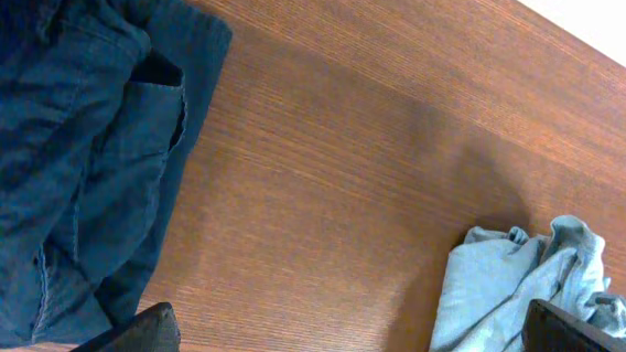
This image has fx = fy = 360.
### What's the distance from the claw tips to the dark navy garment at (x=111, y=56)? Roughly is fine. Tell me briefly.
It's 0.18 metres.

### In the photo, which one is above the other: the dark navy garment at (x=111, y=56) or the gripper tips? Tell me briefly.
In the photo, the dark navy garment at (x=111, y=56) is above the gripper tips.

